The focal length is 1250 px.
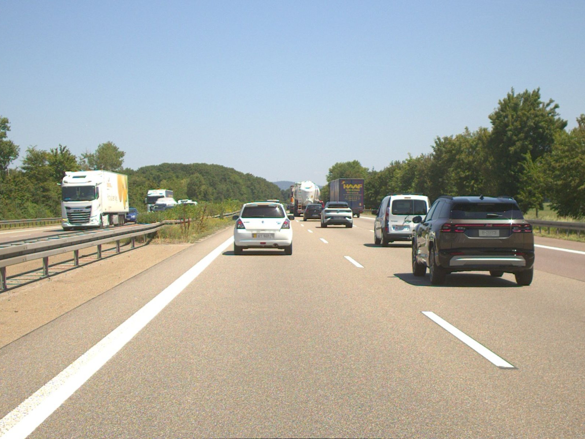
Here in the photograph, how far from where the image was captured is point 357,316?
16.9m

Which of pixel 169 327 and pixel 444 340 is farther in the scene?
pixel 169 327

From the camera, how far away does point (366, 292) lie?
21211 mm

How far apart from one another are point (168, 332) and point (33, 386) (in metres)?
4.52

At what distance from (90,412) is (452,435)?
259cm

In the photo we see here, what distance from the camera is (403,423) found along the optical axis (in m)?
8.74

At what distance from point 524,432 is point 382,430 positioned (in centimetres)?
97

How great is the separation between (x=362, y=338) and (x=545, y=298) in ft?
22.4

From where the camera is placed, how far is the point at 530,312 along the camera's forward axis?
1760 centimetres

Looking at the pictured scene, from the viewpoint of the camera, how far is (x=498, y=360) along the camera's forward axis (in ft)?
40.4

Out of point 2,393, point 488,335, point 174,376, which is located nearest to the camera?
point 2,393

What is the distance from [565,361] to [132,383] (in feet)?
14.3

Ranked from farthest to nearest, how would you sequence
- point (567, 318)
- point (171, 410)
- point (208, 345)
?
point (567, 318), point (208, 345), point (171, 410)

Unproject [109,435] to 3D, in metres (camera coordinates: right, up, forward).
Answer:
(-1.19, -1.40, 8.17)

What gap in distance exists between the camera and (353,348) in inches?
525

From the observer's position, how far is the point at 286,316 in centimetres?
1670

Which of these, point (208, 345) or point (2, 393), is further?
point (208, 345)

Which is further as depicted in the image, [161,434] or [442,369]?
[442,369]

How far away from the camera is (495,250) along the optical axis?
21542 mm

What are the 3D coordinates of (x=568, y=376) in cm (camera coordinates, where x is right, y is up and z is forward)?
(246, -139, 1117)

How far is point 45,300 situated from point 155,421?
10.4 meters

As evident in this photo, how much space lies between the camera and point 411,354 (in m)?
12.7

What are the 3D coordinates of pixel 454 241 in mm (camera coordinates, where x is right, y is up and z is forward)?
(2822, -390, 21782)
